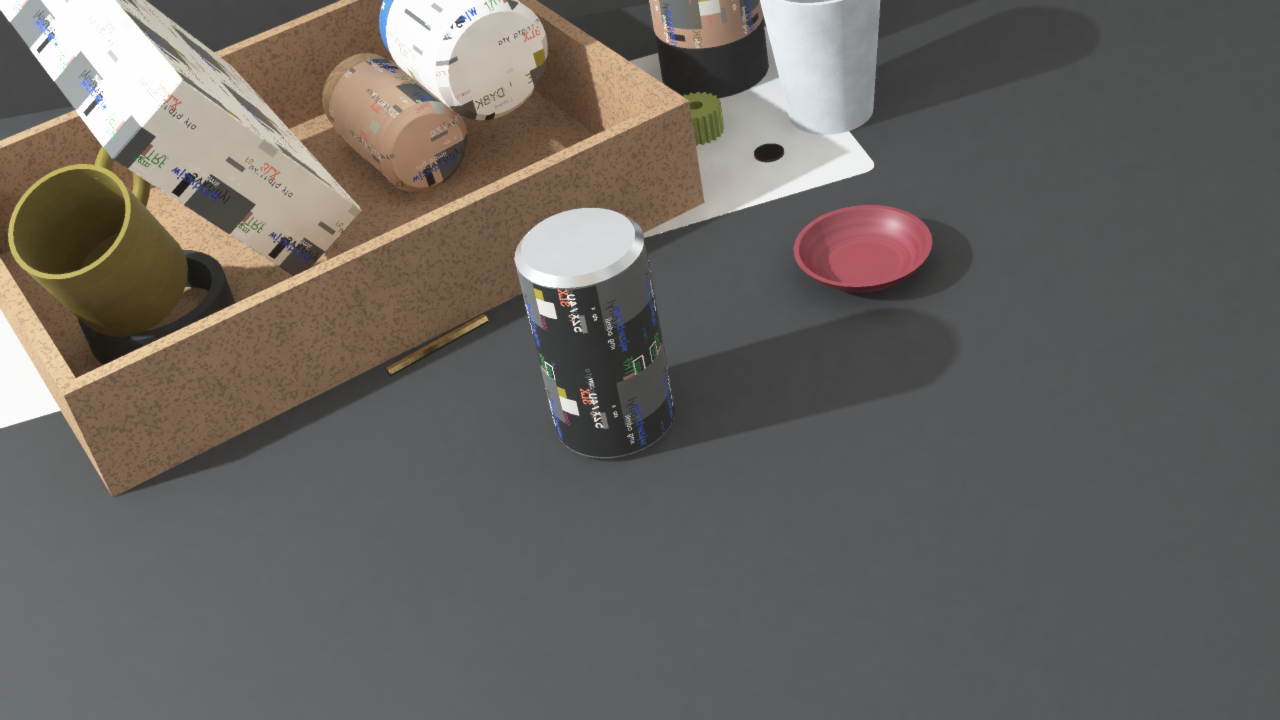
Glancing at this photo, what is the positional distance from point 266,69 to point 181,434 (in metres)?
0.346

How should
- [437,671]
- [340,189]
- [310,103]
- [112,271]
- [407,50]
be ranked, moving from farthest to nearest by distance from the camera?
[310,103] > [407,50] > [340,189] > [112,271] > [437,671]

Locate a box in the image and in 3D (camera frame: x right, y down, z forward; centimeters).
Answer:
(187, 124), at (-24.5, -12.8, 92.0)

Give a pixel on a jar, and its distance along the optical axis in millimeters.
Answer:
[394, 122], 1089 millimeters

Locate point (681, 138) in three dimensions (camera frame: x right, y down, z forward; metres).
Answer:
(0.025, -0.136, 1.040)

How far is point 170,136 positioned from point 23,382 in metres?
0.217

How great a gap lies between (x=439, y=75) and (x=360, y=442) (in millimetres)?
255

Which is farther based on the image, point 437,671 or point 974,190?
point 974,190

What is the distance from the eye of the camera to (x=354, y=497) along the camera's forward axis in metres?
0.911

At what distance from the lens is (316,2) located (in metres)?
1.495

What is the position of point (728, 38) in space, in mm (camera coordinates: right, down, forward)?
(60, -217, 1144)

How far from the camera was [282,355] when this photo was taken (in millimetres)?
957

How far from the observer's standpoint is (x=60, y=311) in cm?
108.5

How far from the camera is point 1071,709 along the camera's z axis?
736 millimetres

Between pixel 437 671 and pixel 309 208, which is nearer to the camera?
pixel 437 671

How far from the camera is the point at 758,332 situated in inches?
38.11

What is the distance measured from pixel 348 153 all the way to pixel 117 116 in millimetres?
275

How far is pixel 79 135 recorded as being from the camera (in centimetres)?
113.8

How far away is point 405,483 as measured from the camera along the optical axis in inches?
35.97
